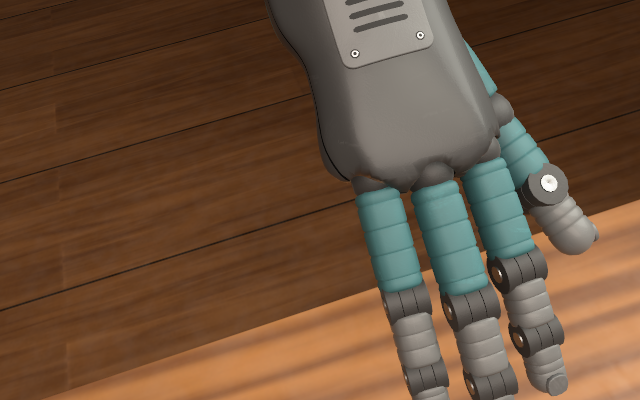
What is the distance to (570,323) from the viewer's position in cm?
59.2

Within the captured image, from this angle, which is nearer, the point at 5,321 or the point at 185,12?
the point at 5,321

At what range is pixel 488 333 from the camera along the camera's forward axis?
0.208 meters

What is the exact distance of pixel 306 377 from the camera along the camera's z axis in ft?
1.914

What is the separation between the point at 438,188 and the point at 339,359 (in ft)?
1.364

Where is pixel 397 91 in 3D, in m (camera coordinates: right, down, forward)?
(0.027, -0.038, 0.208)

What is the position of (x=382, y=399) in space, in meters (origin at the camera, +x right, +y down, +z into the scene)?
(0.059, 0.188, 0.563)

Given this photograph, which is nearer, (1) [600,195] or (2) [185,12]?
(1) [600,195]

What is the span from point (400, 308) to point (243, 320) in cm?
132.9

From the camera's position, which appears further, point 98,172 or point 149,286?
point 98,172

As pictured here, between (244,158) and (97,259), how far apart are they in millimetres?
516

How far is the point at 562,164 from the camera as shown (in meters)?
1.703

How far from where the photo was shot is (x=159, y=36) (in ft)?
7.486

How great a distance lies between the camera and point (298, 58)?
0.736 ft

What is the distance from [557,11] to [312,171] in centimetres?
111.3

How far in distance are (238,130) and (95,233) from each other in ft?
1.767

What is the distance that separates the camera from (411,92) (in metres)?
0.209

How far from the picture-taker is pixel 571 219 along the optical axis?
22.6cm

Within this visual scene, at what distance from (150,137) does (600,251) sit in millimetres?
1574

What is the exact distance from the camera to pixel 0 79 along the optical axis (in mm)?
2211

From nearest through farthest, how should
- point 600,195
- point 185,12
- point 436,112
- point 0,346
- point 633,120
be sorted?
point 436,112 → point 0,346 → point 600,195 → point 633,120 → point 185,12

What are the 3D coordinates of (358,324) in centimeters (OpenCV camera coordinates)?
(3.9, 12.8, 61.3)

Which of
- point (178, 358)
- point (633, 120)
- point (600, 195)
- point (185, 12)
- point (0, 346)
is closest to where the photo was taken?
point (178, 358)
